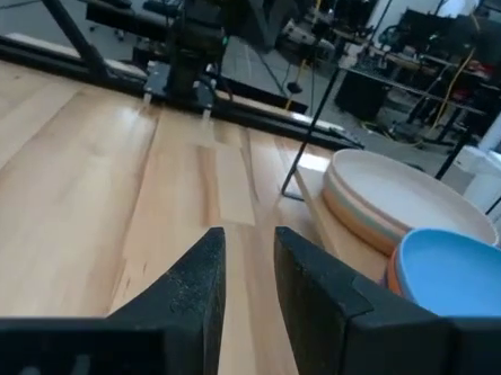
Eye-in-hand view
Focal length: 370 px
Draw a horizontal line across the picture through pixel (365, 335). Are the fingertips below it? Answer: no
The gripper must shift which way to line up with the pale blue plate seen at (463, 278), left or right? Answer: right
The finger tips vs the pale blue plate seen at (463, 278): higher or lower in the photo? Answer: higher
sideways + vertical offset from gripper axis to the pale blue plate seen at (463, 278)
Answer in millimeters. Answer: 180 millimeters to the right / 118 millimeters down
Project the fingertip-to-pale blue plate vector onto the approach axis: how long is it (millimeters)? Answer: about 143 millimeters
